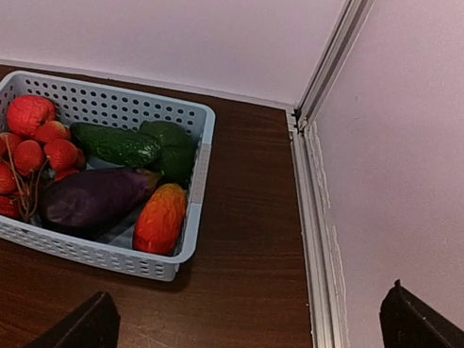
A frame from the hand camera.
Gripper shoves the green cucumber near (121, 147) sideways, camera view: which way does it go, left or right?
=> left
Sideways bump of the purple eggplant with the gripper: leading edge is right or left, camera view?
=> left
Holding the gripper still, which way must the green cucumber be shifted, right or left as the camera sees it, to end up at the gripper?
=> right
